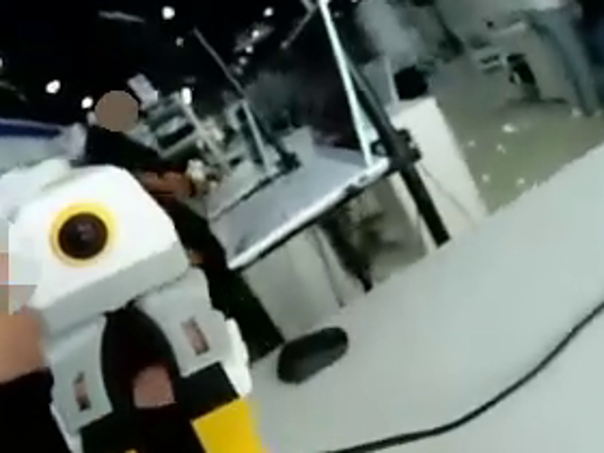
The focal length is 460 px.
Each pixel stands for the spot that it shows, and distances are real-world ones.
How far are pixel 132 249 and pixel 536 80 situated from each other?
4.36 metres

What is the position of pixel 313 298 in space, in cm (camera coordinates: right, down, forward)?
(5.3, 31.6, 200.1)

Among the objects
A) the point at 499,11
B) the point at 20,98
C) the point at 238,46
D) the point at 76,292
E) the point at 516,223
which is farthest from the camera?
the point at 238,46

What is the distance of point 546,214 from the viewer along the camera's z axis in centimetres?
59.4

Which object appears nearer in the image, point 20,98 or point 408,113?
point 408,113

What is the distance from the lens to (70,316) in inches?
6.70

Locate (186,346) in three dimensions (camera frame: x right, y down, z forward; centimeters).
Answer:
(-4.6, 4.7, 17.3)

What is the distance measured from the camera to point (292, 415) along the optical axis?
47.9 cm

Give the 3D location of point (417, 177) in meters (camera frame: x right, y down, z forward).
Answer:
(0.203, -0.092, 0.793)

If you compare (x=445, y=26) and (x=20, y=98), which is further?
(x=445, y=26)

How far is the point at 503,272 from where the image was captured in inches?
20.71

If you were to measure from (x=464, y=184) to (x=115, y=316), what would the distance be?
2041 millimetres

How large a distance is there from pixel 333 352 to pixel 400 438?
0.572ft

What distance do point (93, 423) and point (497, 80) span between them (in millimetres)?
4814

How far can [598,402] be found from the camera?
0.29 metres

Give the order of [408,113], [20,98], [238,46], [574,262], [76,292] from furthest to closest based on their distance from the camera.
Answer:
1. [238,46]
2. [20,98]
3. [408,113]
4. [574,262]
5. [76,292]

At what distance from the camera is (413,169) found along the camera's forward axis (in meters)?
0.78

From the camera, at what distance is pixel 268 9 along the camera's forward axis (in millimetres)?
4395

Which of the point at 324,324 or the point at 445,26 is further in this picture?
the point at 445,26

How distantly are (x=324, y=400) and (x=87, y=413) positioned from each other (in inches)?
14.29

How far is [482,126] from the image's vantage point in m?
3.85

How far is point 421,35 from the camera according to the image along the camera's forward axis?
4783 mm

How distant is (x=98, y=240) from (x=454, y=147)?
200.9 cm
